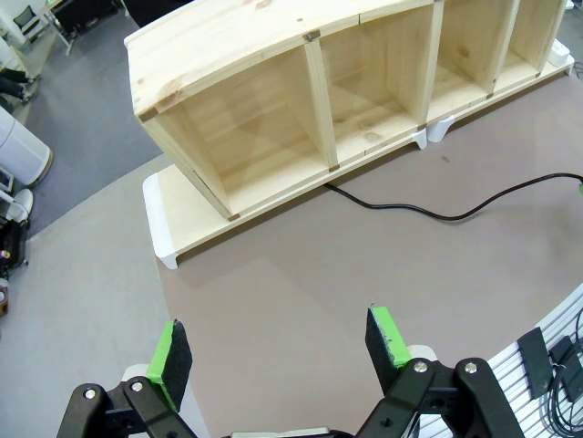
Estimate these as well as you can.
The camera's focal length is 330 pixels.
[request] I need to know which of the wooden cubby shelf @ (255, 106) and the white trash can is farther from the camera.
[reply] Looks like the white trash can.
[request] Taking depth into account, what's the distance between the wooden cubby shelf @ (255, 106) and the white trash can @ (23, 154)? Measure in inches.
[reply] My estimate is 72.3 inches.
